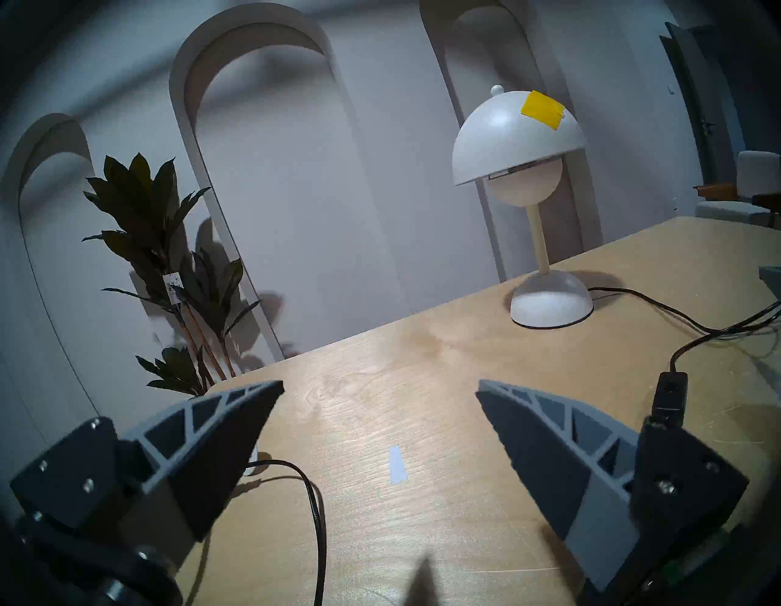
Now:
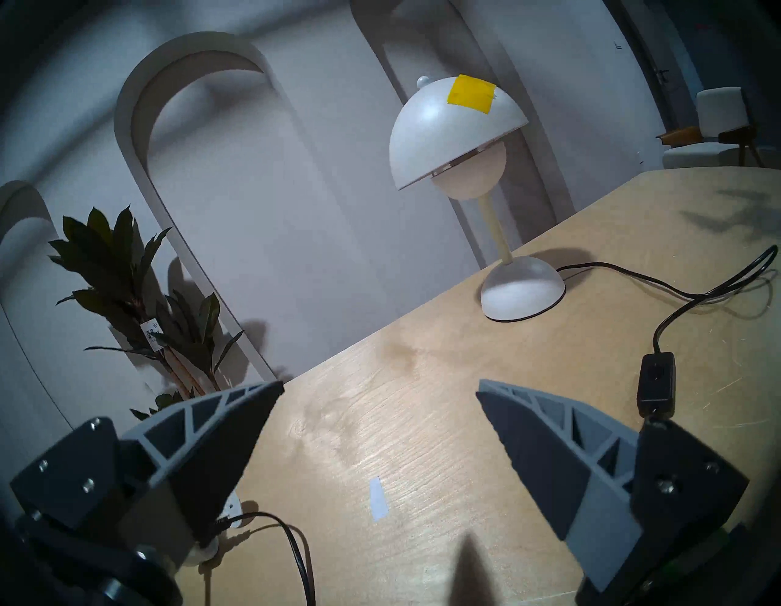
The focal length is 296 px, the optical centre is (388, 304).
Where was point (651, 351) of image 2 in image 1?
[667, 370]
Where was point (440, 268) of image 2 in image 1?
[461, 275]
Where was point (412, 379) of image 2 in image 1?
[435, 365]
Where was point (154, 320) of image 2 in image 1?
[177, 274]
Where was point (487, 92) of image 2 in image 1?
[558, 111]
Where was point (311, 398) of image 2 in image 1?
[330, 368]
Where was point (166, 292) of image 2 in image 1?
[193, 249]
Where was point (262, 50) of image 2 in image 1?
[326, 32]
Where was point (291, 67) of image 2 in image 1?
[352, 54]
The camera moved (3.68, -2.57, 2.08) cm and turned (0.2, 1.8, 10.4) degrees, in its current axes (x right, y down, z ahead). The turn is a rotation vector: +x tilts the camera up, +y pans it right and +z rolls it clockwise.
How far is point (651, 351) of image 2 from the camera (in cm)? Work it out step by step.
Match in image 1: (667, 370)
Lens distortion: too large to triangulate
Depth ≈ 24.2 cm
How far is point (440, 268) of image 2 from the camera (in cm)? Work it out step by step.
Match in image 1: (461, 275)
Lens distortion: small
With the camera's turn undone = (461, 275) rotated by (-0.2, -1.8, -10.4) degrees = (445, 264)
Parallax in x = 445 - 440 = 5 px, too small to triangulate
Depth ≈ 181.6 cm
